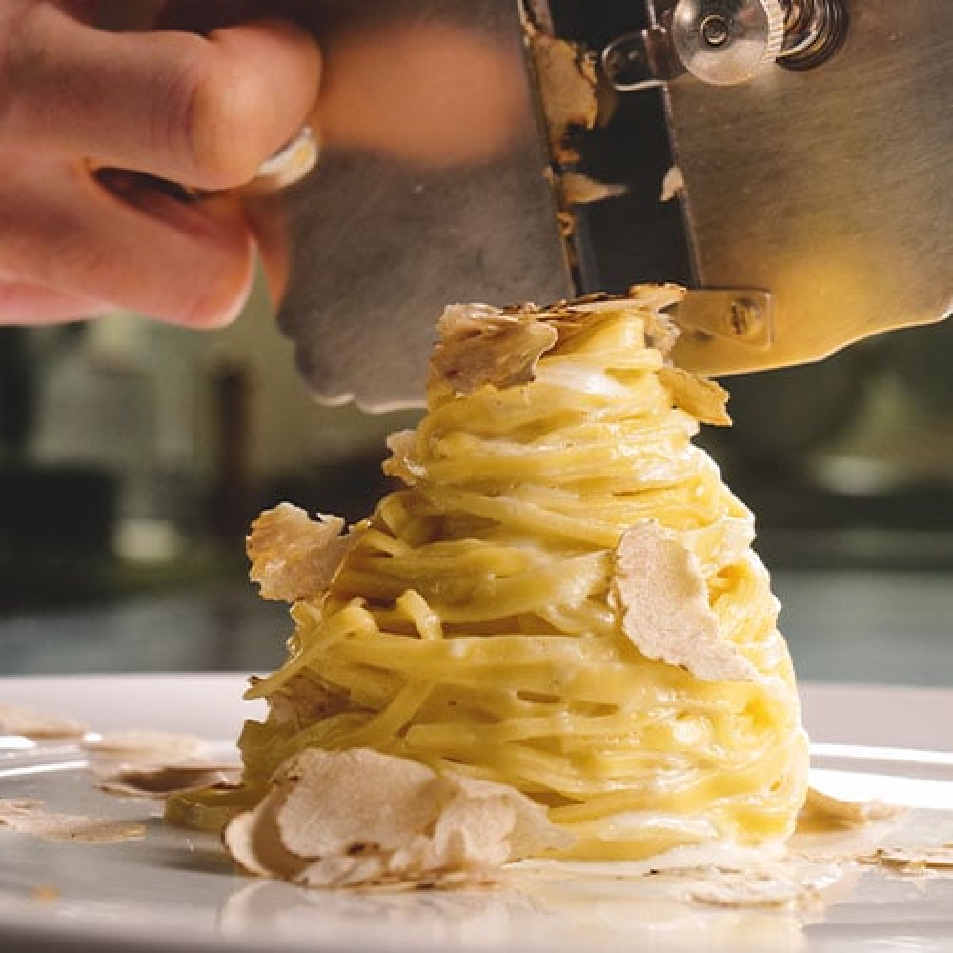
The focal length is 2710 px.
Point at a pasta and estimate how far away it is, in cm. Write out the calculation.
Pixel: (551, 595)
Edges: (443, 321), (683, 841)
Span in the image = sqrt((683 - 443)^2 + (841 - 321)^2) = 573 px
Actual span ≈ 8.8 cm
Distance = focal length * actual span / span in the image = 2710 * 8.8 / 573 = 41.6 cm
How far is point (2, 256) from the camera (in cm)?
54.0
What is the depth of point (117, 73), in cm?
47.7
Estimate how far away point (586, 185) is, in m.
0.466
